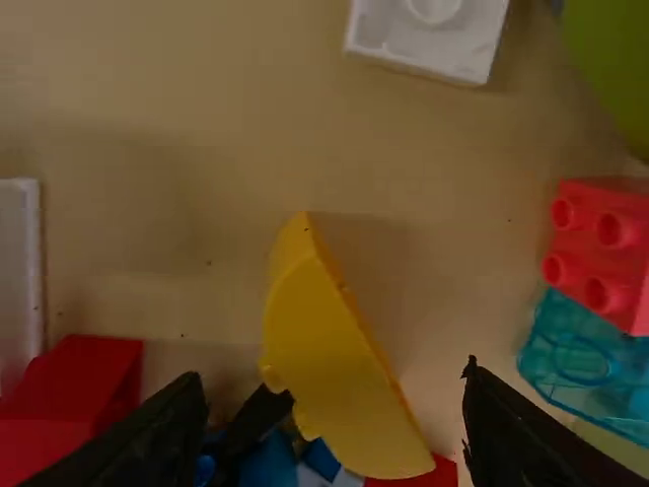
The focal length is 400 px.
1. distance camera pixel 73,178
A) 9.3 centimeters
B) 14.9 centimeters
A
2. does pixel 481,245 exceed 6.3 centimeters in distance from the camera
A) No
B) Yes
B
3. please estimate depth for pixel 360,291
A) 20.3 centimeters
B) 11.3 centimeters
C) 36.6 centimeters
B
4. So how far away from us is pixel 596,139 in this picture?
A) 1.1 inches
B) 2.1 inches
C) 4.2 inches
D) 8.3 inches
C
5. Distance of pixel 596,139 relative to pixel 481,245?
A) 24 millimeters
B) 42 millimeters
B
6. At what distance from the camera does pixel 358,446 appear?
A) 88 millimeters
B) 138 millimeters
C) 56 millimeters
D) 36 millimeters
A
